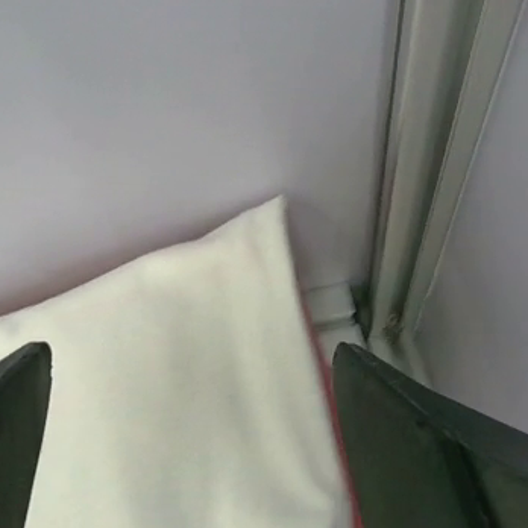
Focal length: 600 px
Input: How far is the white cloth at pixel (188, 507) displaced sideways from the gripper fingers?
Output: 0.2 centimeters to the left.
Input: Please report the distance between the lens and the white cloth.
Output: About 28.5 centimeters.
